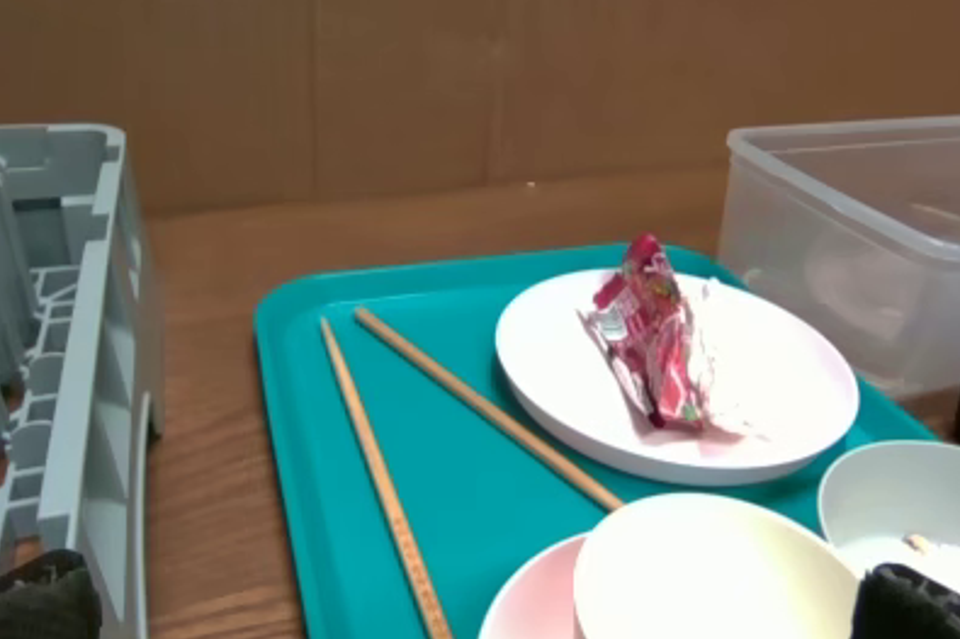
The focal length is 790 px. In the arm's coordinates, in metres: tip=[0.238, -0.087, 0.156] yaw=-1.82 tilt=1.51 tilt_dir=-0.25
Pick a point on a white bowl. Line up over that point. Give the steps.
White bowl: pixel (939, 492)
Going straight down, the gripper lands: below the image
Error right in the image ~ 0.200 m
Error up in the image ~ 0.182 m
Image right, in the arm's axes = (cos(yaw), sin(yaw)) = (cos(-1.82), sin(-1.82)) = (-0.247, -0.969)
Image up, in the arm's axes = (-sin(yaw), cos(yaw)) = (0.969, -0.247)
Move = error right * image right + error up * image up = 0.200 * (-0.247, -0.969) + 0.182 * (0.969, -0.247) = (0.127, -0.239) m
Goal = tip + move = (0.238, -0.087) + (0.127, -0.239) = (0.365, -0.326) m
Length of the move = sqrt(0.127**2 + (-0.239)**2) = 0.271 m
Already lined up (within 0.02 m)? 0.271 >= 0.02, so no
